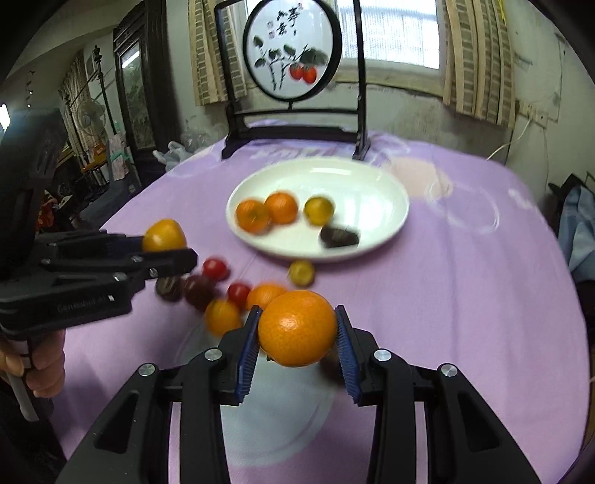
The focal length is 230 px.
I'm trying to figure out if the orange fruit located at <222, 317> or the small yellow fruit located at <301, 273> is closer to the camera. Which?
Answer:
The orange fruit.
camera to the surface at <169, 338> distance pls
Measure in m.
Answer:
0.207 m.
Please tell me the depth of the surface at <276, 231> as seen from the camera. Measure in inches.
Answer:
11.8 in.
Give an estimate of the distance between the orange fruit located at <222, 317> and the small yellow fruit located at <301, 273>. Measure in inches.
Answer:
3.5 in.
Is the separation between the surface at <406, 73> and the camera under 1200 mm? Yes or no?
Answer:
Yes.
